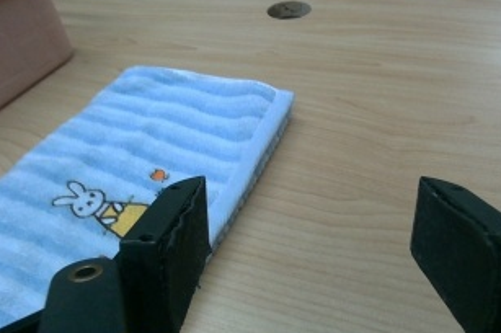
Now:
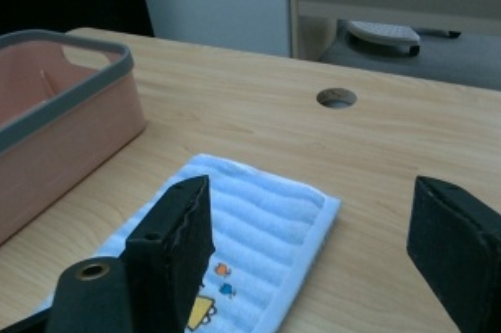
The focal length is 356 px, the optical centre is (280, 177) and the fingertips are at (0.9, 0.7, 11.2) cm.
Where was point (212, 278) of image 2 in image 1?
[147, 184]
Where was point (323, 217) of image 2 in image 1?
[275, 110]
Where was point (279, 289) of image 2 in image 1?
[226, 186]
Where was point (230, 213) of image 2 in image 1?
[168, 118]
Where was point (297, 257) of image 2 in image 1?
[246, 152]
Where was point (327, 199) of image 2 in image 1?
[278, 93]
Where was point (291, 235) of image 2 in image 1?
[238, 132]
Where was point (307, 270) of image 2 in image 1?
[257, 162]
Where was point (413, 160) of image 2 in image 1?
[375, 58]
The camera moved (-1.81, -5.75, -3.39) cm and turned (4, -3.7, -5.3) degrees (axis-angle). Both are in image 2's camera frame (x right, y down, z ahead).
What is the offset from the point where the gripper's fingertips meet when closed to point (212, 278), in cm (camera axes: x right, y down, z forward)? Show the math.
In image 1: (147, 184)
Lens distortion: small
With the camera's turn undone = (147, 184) rotated by (-4, 3.7, 5.3) degrees = (171, 197)
Parallax in y = 197 - 278 = -81 px
Pixels from centre = 197 - 177 = 20 px
Depth = (focal length * move down - pixels from centre * move ahead) / parallax = (356 * (-5.75) - 20 * (-3.39)) / (-81) = (-2047 - (-67.8)) / (-81) = -1979.2 / (-81) = 24.4 cm
Right of the camera = (x - centre x) * depth / focal length = (212 - 280) * 24.4 / 356 = -4.7 cm
Down from the camera = (y - centre y) * depth / focal length = (278 - 177) * 24.4 / 356 = 6.9 cm
From the fingertips = (right, down, depth) - fingertips = (-4.7, 6.9, 24.4) - (0.9, 0.7, 11.2) = (-5.6, 6.2, 13.2) cm
Between the fingers? no
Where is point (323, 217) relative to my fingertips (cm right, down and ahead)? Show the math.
In image 1: (275, 110)
Lens distortion: small
With the camera's turn undone = (275, 110) rotated by (-4, 3.7, 5.3) degrees = (303, 136)
Parallax in y = 136 - 217 = -81 px
Pixels from centre = 136 - 177 = -41 px
Depth = (focal length * move down - pixels from centre * move ahead) / parallax = (356 * (-5.75) - (-41) * (-3.39)) / (-81) = (-2047 - 138.99) / (-81) = -2185.99 / (-81) = 27.0 cm
Right of the camera = (x - centre x) * depth / focal length = (323 - 280) * 27.0 / 356 = 3.3 cm
Down from the camera = (y - centre y) * depth / focal length = (217 - 177) * 27.0 / 356 = 3.0 cm
From the fingertips = (right, down, depth) - fingertips = (3.3, 3.0, 27.0) - (0.9, 0.7, 11.2) = (2.4, 2.3, 15.8) cm
Between the fingers? no
